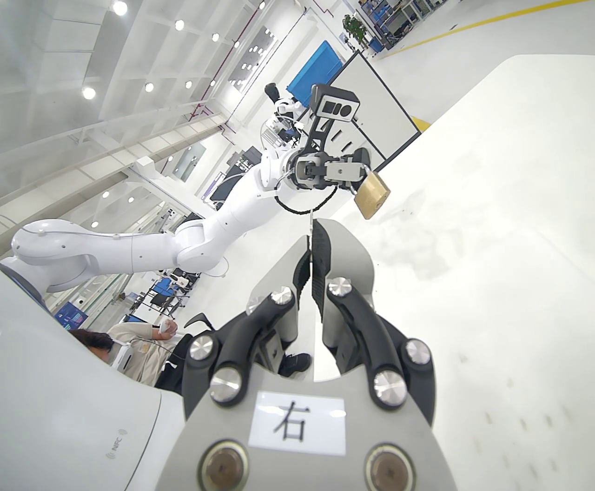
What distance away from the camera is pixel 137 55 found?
3430 millimetres

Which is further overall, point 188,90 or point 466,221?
point 188,90

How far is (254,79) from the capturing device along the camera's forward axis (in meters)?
5.651

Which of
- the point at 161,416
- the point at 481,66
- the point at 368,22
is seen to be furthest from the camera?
the point at 368,22

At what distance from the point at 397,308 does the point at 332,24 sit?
727.9 cm

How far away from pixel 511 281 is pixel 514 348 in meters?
0.066

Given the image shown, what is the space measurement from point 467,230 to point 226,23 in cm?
691.0

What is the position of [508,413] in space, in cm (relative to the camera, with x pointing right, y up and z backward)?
(16.5, -14.2, -15.3)

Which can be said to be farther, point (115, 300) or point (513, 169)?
point (115, 300)

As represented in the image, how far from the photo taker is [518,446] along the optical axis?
135 millimetres

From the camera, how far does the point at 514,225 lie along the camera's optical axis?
23.5 centimetres

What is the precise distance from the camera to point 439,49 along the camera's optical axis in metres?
2.928

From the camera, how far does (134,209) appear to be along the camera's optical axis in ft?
17.046

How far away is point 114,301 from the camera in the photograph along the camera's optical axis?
4.379 metres

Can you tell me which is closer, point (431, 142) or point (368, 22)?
point (431, 142)

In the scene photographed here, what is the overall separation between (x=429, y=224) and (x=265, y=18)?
24.107ft

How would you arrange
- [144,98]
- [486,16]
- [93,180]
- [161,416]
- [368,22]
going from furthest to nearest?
[368,22], [144,98], [93,180], [486,16], [161,416]

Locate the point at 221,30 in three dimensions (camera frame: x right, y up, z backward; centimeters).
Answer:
(-180.8, 470.2, -480.8)

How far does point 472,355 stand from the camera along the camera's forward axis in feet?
0.652

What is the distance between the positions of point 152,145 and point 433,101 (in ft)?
17.926

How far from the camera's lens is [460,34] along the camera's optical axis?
2.623m

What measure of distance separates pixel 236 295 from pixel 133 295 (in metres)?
2.988

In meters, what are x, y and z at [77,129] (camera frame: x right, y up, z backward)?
(-3.635, 1.703, -3.272)
